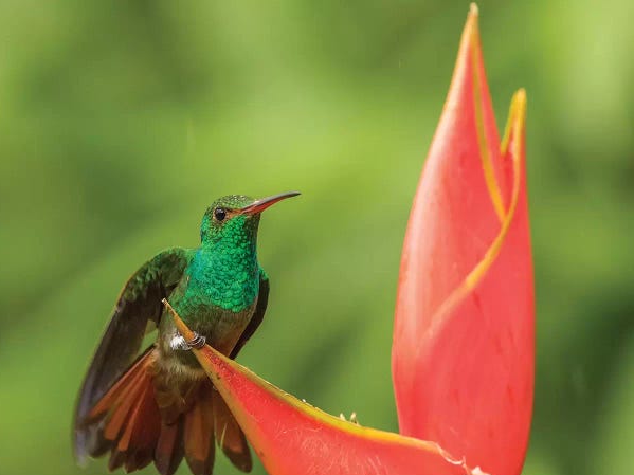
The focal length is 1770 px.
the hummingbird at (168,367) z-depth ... 506 mm.
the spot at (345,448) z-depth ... 409 mm.
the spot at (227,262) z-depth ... 485 mm.
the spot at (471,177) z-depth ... 423 mm.
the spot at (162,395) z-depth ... 506 mm.
